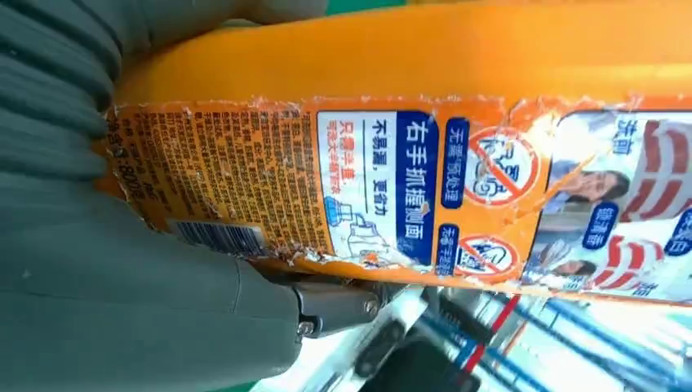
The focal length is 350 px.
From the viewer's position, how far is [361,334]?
920 millimetres

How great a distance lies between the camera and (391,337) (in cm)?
96.8

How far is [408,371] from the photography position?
6.152 ft

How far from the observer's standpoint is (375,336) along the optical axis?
0.980 meters

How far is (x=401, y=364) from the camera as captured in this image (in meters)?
1.889

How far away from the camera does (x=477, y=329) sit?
1019 mm

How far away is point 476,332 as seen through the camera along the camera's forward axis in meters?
1.020
